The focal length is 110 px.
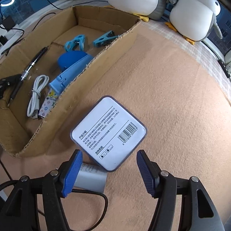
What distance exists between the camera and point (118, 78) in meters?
0.16

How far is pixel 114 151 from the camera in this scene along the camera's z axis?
4.62 inches

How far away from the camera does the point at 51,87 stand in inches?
4.35

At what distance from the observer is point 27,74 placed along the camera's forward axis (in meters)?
0.15

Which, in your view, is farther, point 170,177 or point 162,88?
point 162,88

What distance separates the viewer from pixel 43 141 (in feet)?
0.34

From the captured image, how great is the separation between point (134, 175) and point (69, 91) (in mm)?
133

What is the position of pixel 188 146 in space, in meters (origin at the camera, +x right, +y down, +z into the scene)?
(0.122, 0.048, 0.147)

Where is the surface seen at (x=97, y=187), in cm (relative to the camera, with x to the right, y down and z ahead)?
(-1.9, 7.7, 9.7)

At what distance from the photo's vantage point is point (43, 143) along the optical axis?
0.10 meters

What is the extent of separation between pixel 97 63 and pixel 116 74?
6.6cm

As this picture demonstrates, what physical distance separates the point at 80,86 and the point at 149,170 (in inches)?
4.07

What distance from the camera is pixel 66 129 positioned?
143mm

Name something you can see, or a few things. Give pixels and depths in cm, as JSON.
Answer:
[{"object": "short silver cylinder", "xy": [90, 179], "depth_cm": 9.8}, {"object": "tan felt table", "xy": [179, 106], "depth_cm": 16.1}, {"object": "open brown cardboard box", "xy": [51, 124], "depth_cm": 9.8}]

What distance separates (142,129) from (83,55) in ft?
0.46

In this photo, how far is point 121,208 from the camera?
0.12 m

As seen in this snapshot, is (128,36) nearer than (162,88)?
Yes
